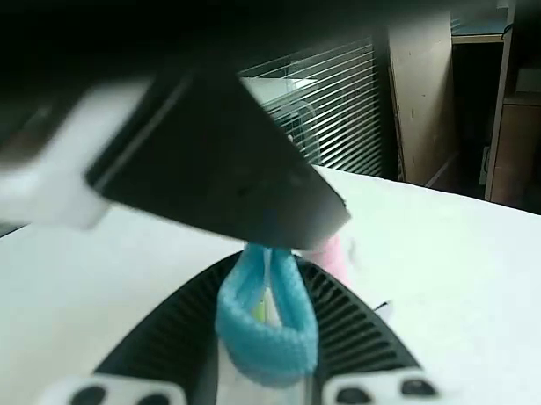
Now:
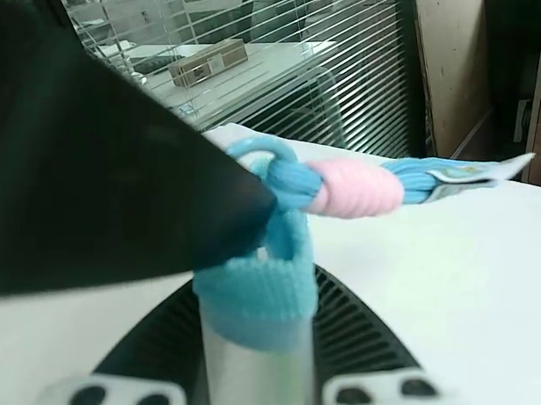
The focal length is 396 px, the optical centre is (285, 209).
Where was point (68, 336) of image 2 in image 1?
[80, 283]
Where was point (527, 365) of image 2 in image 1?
[462, 319]
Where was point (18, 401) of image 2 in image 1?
[29, 332]
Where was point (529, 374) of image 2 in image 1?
[463, 326]
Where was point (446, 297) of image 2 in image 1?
[404, 269]
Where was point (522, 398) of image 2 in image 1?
[456, 342]
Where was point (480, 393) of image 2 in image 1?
[424, 336]
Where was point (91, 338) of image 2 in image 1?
[101, 286]
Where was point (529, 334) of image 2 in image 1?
[466, 298]
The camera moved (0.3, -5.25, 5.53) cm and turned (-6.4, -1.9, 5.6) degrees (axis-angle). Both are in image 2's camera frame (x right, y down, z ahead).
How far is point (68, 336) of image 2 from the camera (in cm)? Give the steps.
Same point in image 1: (80, 283)
Lens distortion: small
With the camera's turn undone = (80, 283) rotated by (6.4, 1.9, -5.6) degrees = (105, 255)
Parallax in y = 255 - 336 = -81 px
Pixels from centre = 255 - 209 = 46 px
Depth = (focal length * move down - pixels from centre * move ahead) / parallax = (396 * (-5.25) - 46 * 5.53) / (-81) = (-2079 - 254.38) / (-81) = -2333.38 / (-81) = 28.8 cm
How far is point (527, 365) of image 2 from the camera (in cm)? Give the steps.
Same point in image 1: (462, 319)
Lens distortion: small
With the camera's turn undone = (462, 319) rotated by (6.4, 1.9, -5.6) degrees = (482, 256)
Parallax in y = 256 - 365 = -109 px
Pixels from centre = 256 - 209 = 47 px
Depth = (focal length * move down - pixels from centre * move ahead) / parallax = (396 * (-5.25) - 47 * 5.53) / (-109) = (-2079 - 259.91) / (-109) = -2338.91 / (-109) = 21.5 cm
